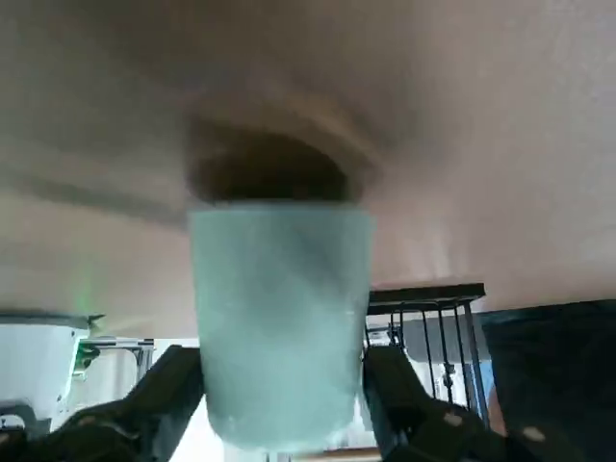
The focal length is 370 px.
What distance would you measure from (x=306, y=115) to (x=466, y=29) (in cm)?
4.4

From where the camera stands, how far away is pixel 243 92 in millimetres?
95

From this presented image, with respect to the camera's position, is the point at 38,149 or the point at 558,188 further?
the point at 558,188

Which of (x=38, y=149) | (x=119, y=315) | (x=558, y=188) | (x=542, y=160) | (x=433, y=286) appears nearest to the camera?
(x=38, y=149)

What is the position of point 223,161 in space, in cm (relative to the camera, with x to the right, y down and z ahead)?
(-2.9, -2.5, 12.5)

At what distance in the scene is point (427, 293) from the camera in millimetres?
398

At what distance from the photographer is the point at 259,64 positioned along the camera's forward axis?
85mm

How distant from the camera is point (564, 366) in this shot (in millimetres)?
705

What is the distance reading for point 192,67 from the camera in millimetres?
85

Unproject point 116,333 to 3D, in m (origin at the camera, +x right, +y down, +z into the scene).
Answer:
(-0.363, 0.184, 0.691)

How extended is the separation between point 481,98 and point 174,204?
4.80 inches

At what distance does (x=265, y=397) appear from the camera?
112 mm

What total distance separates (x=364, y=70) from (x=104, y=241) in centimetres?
17.1

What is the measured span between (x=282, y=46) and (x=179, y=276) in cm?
23.9

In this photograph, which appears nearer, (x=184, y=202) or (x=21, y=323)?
(x=184, y=202)

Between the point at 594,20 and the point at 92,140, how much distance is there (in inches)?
5.21

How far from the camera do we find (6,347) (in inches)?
15.05

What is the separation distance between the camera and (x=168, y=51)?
3.11 inches

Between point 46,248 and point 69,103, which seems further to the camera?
point 46,248

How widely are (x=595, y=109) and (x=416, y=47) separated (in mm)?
67

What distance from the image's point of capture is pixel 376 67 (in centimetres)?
8.9

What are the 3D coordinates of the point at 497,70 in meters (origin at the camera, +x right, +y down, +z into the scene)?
(0.047, -0.041, 0.093)

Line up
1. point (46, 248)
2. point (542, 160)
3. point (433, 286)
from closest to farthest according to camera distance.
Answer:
point (542, 160), point (46, 248), point (433, 286)
